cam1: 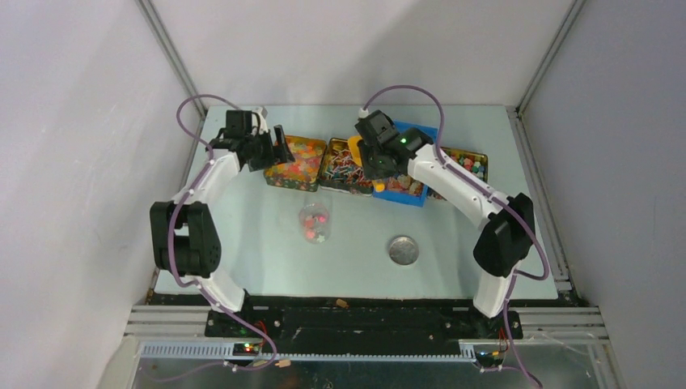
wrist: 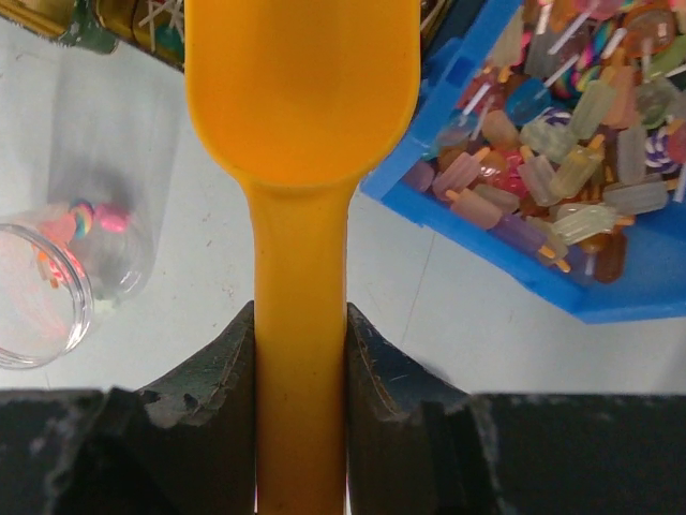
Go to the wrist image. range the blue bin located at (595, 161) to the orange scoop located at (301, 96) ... 20cm
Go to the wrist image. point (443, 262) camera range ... 32cm
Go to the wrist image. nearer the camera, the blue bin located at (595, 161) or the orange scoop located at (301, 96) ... the orange scoop
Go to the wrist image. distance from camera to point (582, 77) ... 24cm
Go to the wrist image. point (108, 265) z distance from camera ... 32cm
